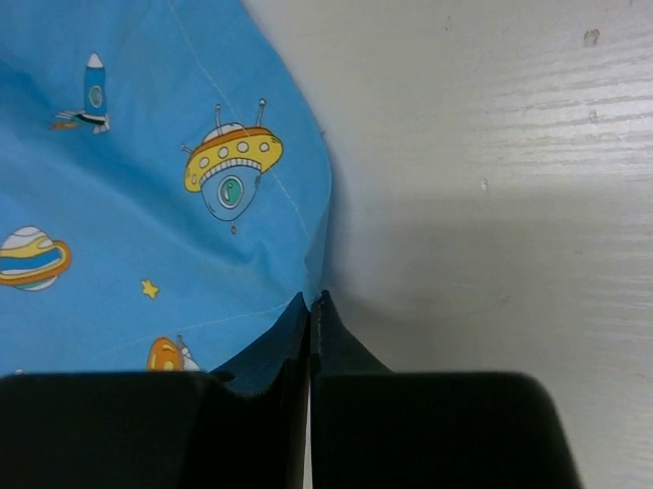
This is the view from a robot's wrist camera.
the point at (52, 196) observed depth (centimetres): 20.9
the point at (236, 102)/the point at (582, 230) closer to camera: point at (582, 230)
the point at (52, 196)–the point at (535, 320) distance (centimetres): 23.0
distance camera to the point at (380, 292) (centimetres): 14.2
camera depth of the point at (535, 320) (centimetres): 11.8
